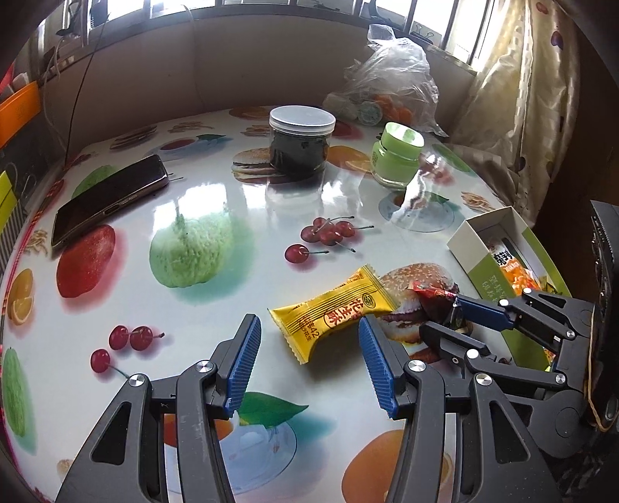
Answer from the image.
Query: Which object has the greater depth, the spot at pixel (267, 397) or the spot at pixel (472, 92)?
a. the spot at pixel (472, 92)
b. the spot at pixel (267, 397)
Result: a
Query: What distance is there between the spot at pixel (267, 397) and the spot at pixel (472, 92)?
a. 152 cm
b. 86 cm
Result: b
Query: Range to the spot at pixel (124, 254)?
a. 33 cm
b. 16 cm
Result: b
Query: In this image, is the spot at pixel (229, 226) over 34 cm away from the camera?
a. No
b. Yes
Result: a
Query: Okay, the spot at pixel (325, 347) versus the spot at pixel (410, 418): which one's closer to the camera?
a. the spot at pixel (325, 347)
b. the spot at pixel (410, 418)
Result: b
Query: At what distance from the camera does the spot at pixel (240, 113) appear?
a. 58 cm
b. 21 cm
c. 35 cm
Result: c
